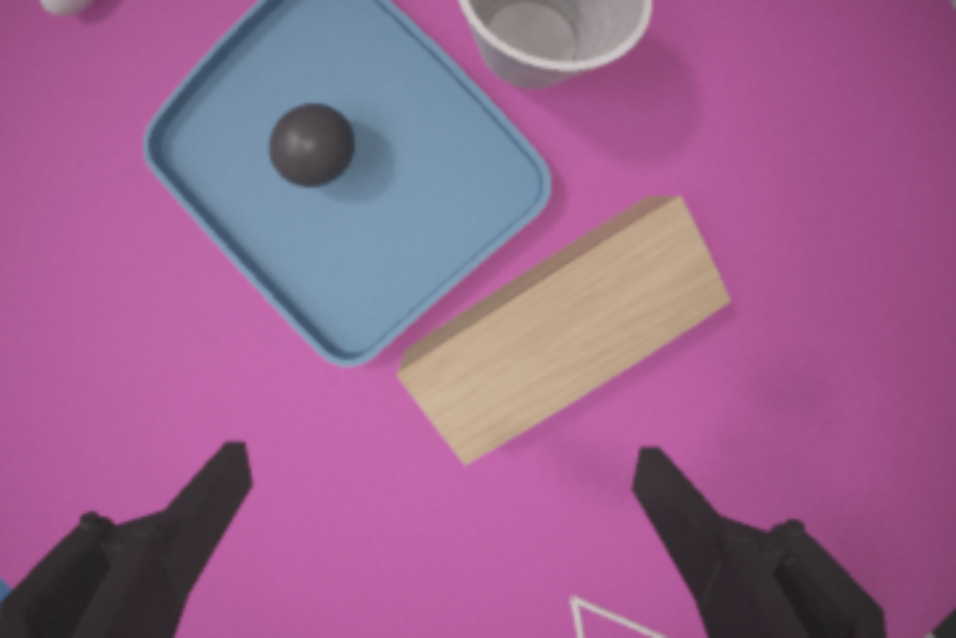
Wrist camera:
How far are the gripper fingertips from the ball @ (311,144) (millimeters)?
That's about 159 mm.
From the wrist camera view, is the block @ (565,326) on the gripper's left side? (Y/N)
N.
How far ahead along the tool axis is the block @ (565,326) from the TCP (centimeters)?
The block @ (565,326) is 11.2 cm ahead.
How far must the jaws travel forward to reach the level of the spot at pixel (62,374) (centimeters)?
About 16.6 cm, forward only.
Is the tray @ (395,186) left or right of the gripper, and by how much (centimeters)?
That's 2.5 cm to the left.
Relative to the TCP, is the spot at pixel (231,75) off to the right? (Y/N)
N.
